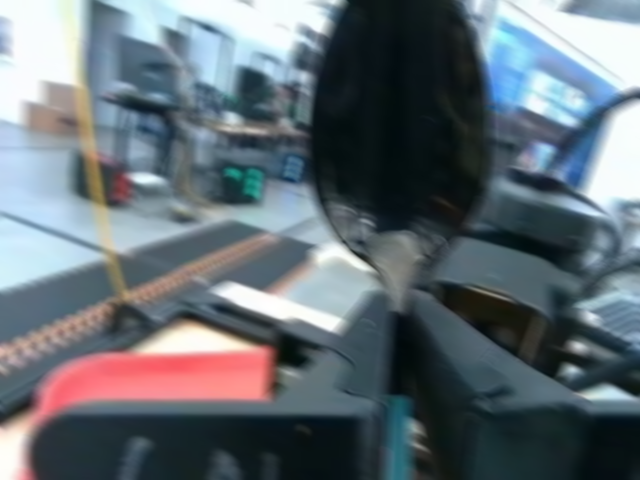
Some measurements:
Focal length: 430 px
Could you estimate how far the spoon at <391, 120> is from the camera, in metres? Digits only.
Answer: 0.09
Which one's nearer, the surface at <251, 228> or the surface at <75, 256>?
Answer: surface at <75, 256>
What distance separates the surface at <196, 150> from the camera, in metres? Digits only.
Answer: 4.84
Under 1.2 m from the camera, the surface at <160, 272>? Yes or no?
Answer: No.
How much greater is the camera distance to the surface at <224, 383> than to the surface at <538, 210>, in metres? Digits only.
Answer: 0.36
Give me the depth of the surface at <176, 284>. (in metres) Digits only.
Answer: 2.74
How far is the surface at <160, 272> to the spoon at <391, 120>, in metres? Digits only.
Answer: 2.97
